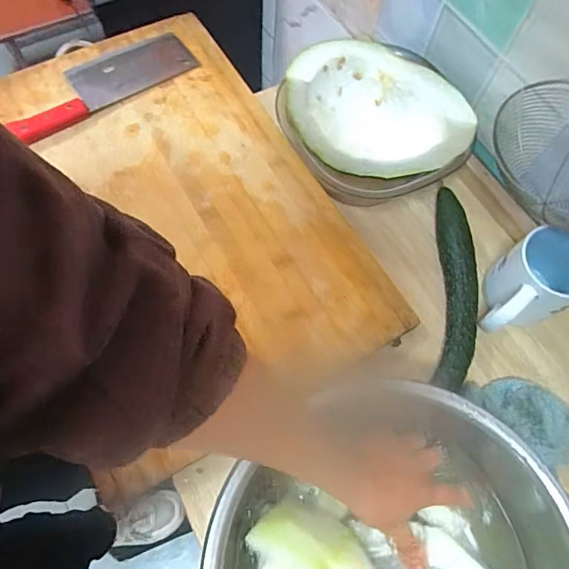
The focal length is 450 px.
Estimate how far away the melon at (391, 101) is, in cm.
55.6
